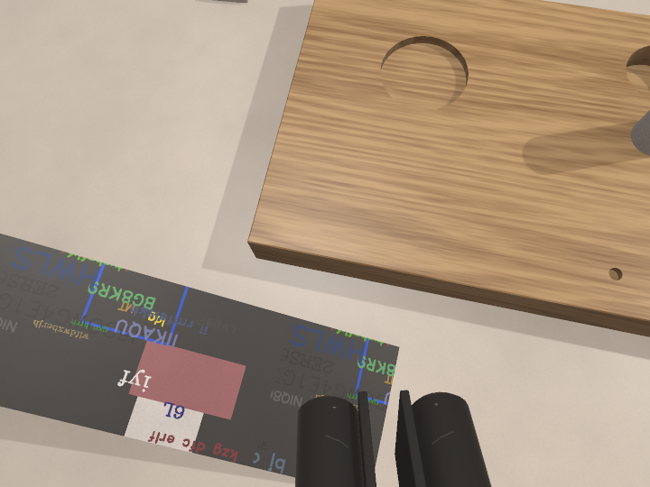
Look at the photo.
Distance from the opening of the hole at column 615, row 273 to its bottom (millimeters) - 3 millimetres
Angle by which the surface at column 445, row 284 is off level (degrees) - 88 deg
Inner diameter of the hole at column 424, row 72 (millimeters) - 40 millimetres
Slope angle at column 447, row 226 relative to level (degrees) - 0 deg
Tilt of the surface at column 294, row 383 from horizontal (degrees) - 15 deg
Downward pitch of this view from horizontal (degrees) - 71 deg
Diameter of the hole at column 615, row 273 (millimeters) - 5 millimetres
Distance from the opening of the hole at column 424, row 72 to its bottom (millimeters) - 5 millimetres
